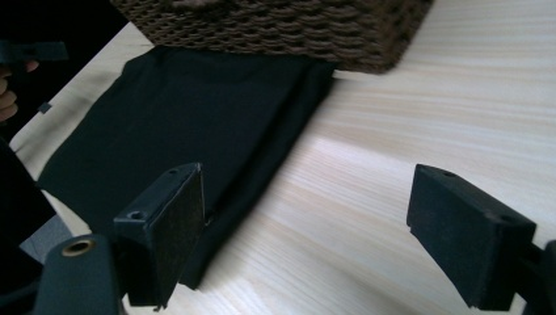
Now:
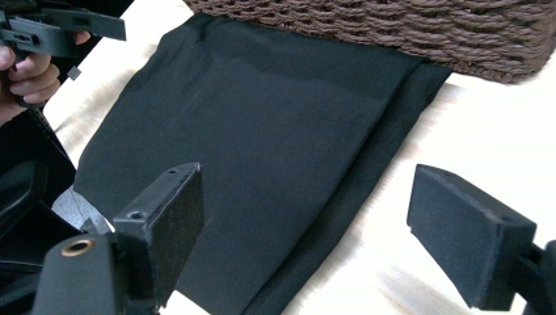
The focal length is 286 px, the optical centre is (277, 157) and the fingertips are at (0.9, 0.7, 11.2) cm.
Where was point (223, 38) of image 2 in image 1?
[177, 62]
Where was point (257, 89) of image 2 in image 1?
[201, 95]
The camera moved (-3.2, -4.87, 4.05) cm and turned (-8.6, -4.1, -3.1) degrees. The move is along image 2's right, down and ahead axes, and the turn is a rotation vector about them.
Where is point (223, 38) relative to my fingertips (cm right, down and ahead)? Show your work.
Same point in image 1: (177, 62)
Lens distortion: small
Corrected for the turn = (177, 62) rotated by (8.6, 4.1, 3.1) degrees = (200, 9)
Shift in y = 9 - 38 = -29 px
Pixels from centre = 9 - 157 = -148 px
Depth = (focal length · move down - pixels from centre · move ahead) / shift = (286 · (-4.87) - (-148) · 4.05) / (-29) = (-1392.82 - (-599.4)) / (-29) = -793.42 / (-29) = 27.4 cm
Right of the camera = (x - centre x) · depth / focal length = (223 - 277) · 27.4 / 286 = -5.2 cm
Down from the camera = (y - centre y) · depth / focal length = (38 - 157) · 27.4 / 286 = -11.4 cm
From the fingertips = (right, down, depth) - fingertips = (-5.2, -11.4, 27.4) - (0.9, 0.7, 11.2) = (-6.1, -12.1, 16.2) cm
Would the fingertips close on that exact spot? no
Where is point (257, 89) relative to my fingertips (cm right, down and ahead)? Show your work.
Same point in image 1: (201, 95)
Lens distortion: small
Corrected for the turn = (201, 95) rotated by (8.6, 4.1, 3.1) degrees = (224, 46)
Shift in y = 46 - 89 = -43 px
Pixels from centre = 46 - 157 = -111 px
Depth = (focal length · move down - pixels from centre · move ahead) / shift = (286 · (-4.87) - (-111) · 4.05) / (-43) = (-1392.82 - (-449.55)) / (-43) = -943.27 / (-43) = 21.9 cm
Right of the camera = (x - centre x) · depth / focal length = (257 - 277) · 21.9 / 286 = -1.5 cm
Down from the camera = (y - centre y) · depth / focal length = (89 - 157) · 21.9 / 286 = -5.2 cm
From the fingertips = (right, down, depth) - fingertips = (-1.5, -5.2, 21.9) - (0.9, 0.7, 11.2) = (-2.4, -5.9, 10.7) cm
Would the fingertips close on that exact spot? no
